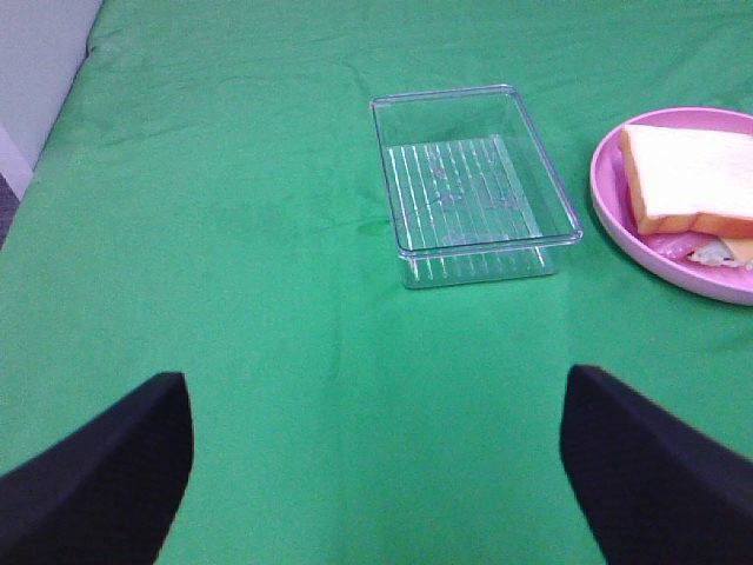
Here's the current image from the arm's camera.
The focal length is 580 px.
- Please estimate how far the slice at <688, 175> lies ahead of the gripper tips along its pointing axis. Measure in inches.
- 13.1 inches
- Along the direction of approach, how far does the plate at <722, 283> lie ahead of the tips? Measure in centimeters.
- 27.0 centimeters
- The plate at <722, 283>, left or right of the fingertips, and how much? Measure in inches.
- 9.7 inches to the right
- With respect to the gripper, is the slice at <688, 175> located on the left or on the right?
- Right
